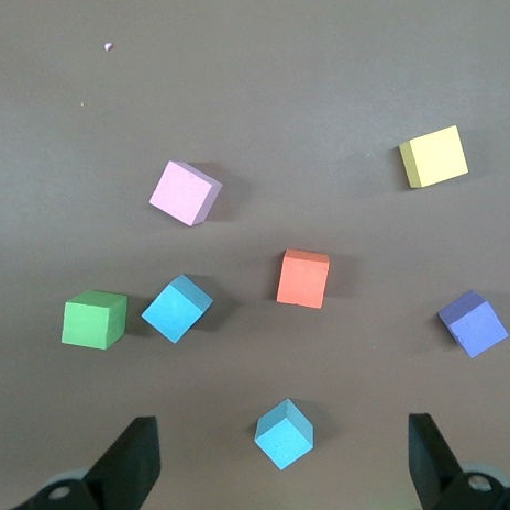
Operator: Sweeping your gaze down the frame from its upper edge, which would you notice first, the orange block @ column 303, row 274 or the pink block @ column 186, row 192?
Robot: the pink block
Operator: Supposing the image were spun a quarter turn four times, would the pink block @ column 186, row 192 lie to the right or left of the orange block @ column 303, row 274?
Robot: left
